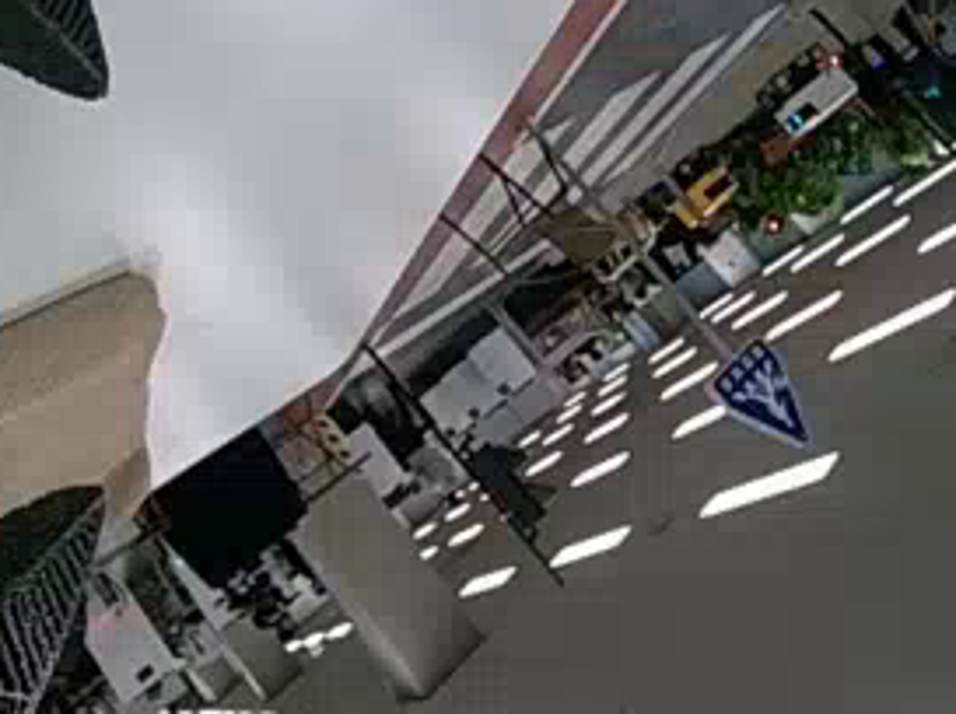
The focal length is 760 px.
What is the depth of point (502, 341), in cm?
901.3
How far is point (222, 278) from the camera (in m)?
0.54
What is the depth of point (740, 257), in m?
9.35
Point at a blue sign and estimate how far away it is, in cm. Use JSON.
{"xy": [751, 390], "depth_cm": 343.9}
